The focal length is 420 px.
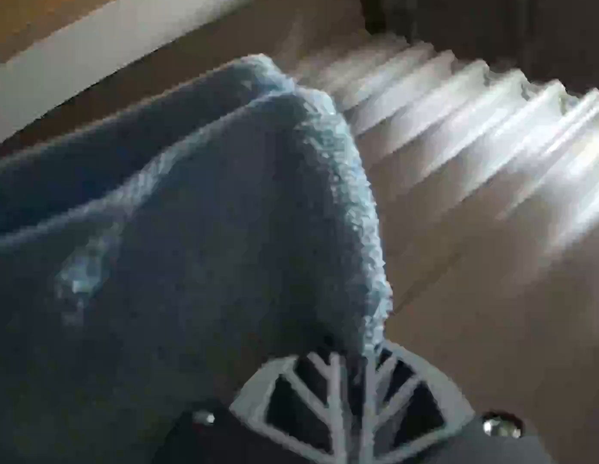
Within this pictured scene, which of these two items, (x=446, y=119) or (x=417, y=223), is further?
(x=446, y=119)

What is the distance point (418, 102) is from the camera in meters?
2.025

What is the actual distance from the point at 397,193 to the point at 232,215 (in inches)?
59.69

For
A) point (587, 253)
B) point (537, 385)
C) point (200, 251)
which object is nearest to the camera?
point (200, 251)

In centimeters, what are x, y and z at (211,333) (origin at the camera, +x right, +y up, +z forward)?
(-2.7, -3.1, 13.1)

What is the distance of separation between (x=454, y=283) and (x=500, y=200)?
0.402 meters

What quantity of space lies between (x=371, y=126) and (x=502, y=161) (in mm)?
646

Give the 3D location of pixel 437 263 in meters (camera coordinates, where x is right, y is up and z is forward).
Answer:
(0.441, -0.104, 1.318)

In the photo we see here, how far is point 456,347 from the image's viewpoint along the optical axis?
113.5 cm

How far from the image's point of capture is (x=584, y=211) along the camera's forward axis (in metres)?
1.356

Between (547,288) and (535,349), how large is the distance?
0.690ft

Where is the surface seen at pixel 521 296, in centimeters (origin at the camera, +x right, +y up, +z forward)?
(66.6, -20.0, 118.7)

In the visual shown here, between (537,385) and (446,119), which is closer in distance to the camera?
(537,385)

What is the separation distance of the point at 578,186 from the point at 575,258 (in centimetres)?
35.3

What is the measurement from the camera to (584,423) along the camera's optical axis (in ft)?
2.982

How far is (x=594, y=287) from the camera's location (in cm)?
113.8

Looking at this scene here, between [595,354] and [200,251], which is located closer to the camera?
[200,251]

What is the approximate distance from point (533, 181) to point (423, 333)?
29.75 inches

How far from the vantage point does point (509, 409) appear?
99.3 cm

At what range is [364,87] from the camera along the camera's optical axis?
7.675 ft

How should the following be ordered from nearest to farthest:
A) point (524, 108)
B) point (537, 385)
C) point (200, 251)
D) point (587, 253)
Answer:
point (200, 251) → point (537, 385) → point (587, 253) → point (524, 108)

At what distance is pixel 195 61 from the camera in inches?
95.91

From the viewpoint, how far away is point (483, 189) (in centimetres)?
148.2
